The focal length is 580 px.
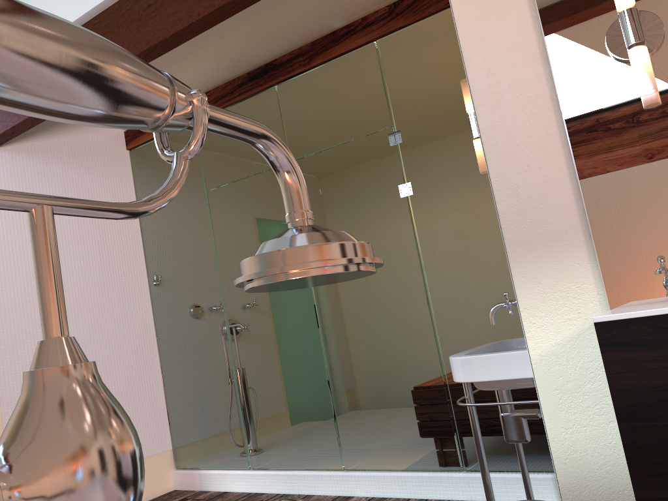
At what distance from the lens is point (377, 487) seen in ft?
10.0

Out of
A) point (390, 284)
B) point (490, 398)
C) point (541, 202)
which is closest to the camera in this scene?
point (541, 202)

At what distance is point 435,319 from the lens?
287 centimetres

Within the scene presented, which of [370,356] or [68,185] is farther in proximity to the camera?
[68,185]

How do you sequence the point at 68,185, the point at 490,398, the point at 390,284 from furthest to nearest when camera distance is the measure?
the point at 68,185, the point at 390,284, the point at 490,398

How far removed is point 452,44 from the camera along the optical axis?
2.86m

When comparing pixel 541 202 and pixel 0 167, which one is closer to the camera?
pixel 541 202

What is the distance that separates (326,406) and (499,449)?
0.97 metres

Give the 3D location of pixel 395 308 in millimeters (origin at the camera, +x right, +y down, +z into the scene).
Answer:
(318, 179, 2986)

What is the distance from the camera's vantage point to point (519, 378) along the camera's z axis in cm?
178

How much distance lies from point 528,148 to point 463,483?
1.81 meters

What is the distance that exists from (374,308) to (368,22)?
1531 mm

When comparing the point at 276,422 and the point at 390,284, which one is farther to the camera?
the point at 276,422

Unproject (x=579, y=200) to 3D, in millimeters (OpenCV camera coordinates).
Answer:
(651, -194, 1532)

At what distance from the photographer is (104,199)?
12.7ft

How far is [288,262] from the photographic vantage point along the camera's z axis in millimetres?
248

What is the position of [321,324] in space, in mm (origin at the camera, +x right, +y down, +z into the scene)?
(-68, 285, 3235)

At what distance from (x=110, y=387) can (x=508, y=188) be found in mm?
2900

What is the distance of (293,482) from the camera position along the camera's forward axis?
3347 millimetres

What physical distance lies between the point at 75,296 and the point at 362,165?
75.8 inches

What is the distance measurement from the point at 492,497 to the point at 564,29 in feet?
4.85

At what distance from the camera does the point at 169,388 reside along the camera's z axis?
3.91 m

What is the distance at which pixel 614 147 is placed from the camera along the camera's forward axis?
1.48 m
